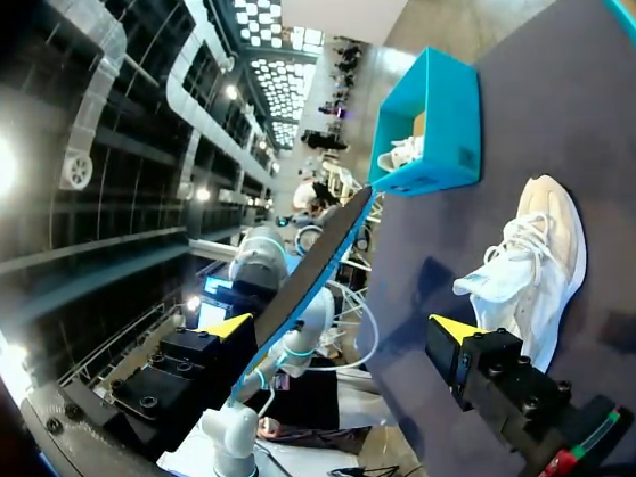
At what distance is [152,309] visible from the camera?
5238 mm

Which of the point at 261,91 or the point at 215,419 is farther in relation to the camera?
the point at 261,91

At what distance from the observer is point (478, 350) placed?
0.195ft

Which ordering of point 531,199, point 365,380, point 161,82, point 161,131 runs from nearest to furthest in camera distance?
1. point 531,199
2. point 365,380
3. point 161,82
4. point 161,131

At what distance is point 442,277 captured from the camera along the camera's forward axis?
0.48 metres

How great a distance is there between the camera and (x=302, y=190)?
3897 mm

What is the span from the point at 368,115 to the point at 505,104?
4.98m

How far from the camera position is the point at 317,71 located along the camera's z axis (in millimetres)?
6267

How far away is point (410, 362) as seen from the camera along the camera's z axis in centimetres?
52.8

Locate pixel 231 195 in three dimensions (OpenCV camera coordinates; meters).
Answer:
(-3.061, -1.500, 8.010)

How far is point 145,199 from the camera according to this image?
187.52 inches

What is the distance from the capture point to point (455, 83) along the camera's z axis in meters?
0.37

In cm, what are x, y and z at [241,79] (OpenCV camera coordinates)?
(-289.3, -559.8, 685.4)

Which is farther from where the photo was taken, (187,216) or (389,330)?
(187,216)

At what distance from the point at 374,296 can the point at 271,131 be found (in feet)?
28.05

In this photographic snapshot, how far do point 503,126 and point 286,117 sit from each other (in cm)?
870.3

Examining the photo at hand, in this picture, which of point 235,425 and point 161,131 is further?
point 161,131

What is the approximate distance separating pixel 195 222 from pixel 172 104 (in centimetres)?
366.2

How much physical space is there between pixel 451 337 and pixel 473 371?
22 millimetres

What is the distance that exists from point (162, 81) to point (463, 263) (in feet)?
20.40

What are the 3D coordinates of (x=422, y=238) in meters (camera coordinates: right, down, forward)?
(0.281, 0.001, 0.606)

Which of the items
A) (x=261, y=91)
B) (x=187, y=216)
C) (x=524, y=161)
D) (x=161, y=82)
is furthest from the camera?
(x=261, y=91)

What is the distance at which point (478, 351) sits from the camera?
5.9cm
